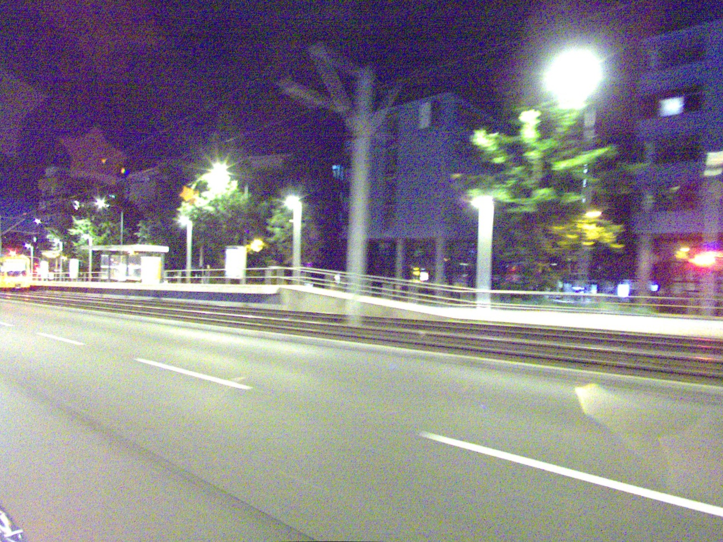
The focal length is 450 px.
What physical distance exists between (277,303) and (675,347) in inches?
623

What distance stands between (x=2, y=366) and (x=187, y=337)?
3.92 metres

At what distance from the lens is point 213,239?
44993 mm

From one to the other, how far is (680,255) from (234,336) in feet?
132

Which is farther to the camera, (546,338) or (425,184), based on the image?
(425,184)

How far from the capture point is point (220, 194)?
4186 centimetres

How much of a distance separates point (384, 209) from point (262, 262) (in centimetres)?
1525

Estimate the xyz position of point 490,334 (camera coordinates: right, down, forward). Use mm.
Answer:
(3279, 1567, 11792)

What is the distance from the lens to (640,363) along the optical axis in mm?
7864

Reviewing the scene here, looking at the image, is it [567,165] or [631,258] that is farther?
[631,258]

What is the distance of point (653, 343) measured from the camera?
421 inches

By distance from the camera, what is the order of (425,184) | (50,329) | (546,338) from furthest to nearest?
1. (425,184)
2. (50,329)
3. (546,338)

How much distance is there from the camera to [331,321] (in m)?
15.3

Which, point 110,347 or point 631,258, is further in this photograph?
point 631,258

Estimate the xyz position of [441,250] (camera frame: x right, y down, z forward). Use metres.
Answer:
(8.02, -1.99, 46.27)

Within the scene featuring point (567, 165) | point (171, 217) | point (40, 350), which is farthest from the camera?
point (171, 217)

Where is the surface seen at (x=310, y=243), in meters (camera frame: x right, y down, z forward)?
(-4.45, -2.32, 38.93)

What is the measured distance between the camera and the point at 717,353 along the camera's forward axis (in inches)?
353

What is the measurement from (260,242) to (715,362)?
137 ft

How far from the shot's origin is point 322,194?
71038mm

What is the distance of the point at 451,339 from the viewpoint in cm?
1024

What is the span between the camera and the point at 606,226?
950 inches

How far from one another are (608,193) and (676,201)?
11.5m
